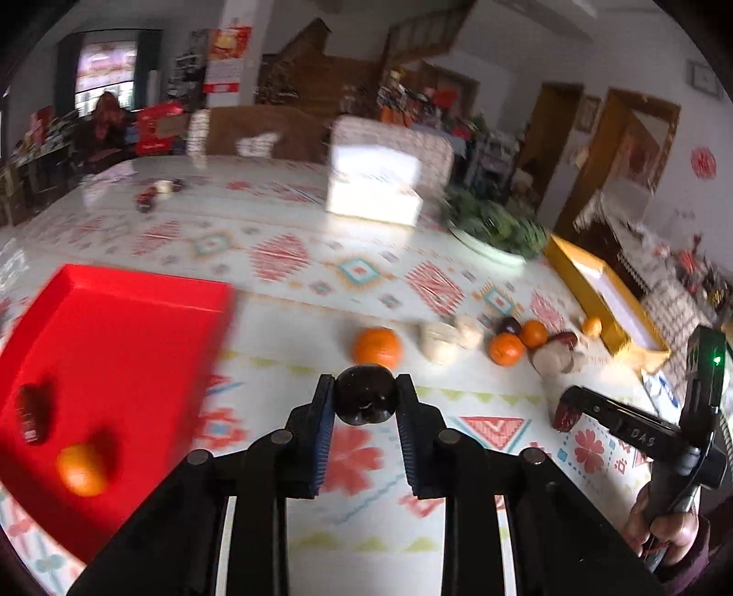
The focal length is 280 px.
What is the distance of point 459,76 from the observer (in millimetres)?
3169

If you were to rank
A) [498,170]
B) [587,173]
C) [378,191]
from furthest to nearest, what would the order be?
[498,170]
[587,173]
[378,191]

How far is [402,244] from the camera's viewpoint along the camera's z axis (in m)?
0.39

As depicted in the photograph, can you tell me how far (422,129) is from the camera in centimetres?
237.3

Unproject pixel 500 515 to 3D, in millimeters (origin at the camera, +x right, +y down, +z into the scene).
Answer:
(92, 141, 139)

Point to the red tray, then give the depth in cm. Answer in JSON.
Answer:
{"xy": [151, 293], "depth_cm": 20.7}

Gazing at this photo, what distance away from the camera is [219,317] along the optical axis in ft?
0.62

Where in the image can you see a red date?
(32, 415)

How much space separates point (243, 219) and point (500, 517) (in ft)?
1.44

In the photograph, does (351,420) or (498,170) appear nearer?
(351,420)

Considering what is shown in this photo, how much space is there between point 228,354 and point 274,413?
6.3 centimetres

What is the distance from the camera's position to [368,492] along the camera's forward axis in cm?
15.0

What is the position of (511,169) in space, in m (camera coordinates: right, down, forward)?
(2.070, -1.968, 3.245)

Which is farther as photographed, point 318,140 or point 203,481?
point 318,140

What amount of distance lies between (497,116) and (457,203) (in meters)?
4.72

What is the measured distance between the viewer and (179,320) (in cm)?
20.8

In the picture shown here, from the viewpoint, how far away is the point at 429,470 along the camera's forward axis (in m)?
0.07

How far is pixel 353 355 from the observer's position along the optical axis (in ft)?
0.70

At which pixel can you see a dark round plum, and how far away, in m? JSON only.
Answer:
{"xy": [365, 400], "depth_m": 0.107}

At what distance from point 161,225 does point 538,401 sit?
1.692 feet
